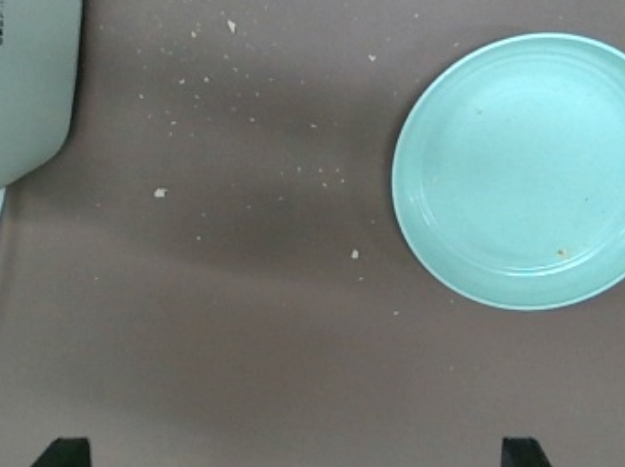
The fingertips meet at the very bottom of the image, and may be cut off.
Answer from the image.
To get my fingers lined up with the blue plate at <541, 163>, which way and how far do I move sideways in millimetres? Answer in a sentence. Answer: The left-right offset of the blue plate at <541, 163> with respect to the end effector is 150 mm right.
How far forward must the end effector still travel before its fingertips draw level with the blue plate at <541, 163> in millimetres? Answer in a sentence. Answer: For the fingertips to be even with the blue plate at <541, 163>, the arm must advance 332 mm.
